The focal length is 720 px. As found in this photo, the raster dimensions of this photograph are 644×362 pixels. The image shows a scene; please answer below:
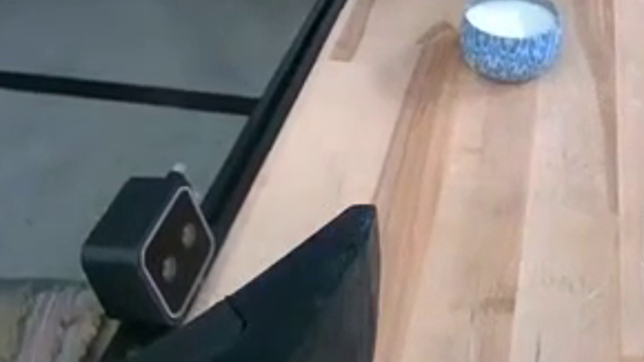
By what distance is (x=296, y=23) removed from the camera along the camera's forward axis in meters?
1.930

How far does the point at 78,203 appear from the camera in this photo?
1551 millimetres

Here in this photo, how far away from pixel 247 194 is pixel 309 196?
3.2cm

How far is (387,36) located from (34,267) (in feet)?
3.746

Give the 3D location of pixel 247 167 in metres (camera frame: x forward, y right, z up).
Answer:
(0.392, -0.037, 0.008)

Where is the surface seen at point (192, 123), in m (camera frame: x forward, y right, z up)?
(1.688, -0.279, 0.131)

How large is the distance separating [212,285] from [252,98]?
140.1cm

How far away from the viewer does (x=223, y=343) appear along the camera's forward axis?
0.070 m

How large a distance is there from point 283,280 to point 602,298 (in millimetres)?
261

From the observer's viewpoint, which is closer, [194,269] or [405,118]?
[194,269]

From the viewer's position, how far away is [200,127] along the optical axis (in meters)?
1.672

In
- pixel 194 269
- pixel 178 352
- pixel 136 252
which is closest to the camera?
pixel 178 352

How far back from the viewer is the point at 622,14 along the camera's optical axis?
0.460 m

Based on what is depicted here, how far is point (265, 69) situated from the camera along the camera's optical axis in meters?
1.796

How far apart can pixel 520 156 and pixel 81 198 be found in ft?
4.299

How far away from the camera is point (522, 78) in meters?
0.412

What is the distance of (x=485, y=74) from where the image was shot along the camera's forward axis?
0.425 metres

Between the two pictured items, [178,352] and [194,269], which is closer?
[178,352]

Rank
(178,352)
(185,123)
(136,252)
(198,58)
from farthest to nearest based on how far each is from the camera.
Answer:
(198,58) → (185,123) → (136,252) → (178,352)

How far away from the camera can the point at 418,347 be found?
12.01 inches

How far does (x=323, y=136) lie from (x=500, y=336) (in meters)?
0.156

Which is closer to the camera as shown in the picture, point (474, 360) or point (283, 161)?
point (474, 360)

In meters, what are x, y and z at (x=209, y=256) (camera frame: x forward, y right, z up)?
(0.341, -0.048, -0.033)
